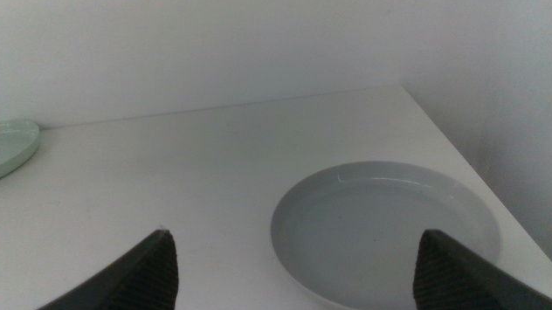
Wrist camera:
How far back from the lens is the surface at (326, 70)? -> 612 mm
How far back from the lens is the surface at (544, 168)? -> 504 mm
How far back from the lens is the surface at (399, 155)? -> 461 mm
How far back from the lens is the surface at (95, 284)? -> 84 mm
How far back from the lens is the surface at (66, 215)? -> 424 mm
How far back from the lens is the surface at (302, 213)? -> 388 mm
